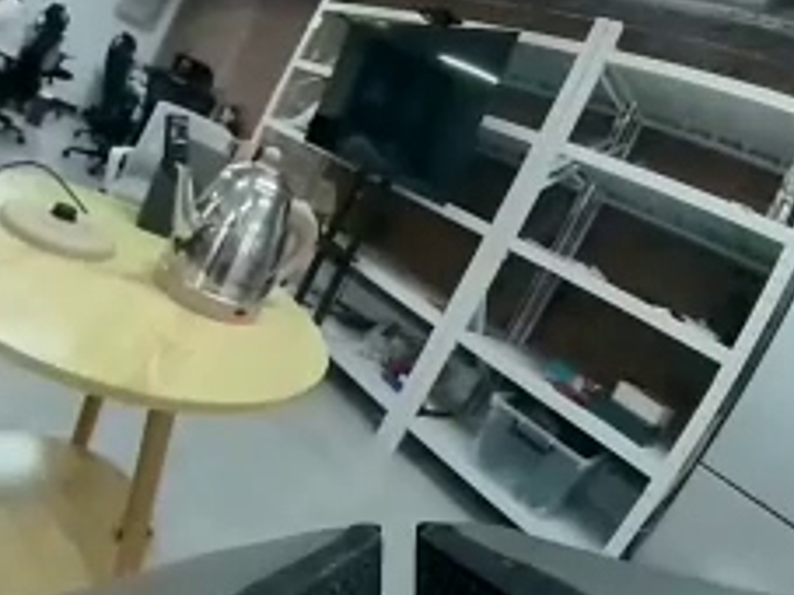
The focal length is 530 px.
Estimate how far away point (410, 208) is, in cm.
322.7
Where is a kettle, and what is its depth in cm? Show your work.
Pixel: (246, 236)
Edge pixels: (199, 201), (281, 277)
Size in the image = √((281 - 199)² + (277 - 201)²) = 112 px
Physical size ≈ 14.6 cm
Distance = focal length · physical size / size in the image = 530 · 14.6 / 112 = 69.1 cm
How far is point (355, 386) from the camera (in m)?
2.634
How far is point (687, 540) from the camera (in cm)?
146.0
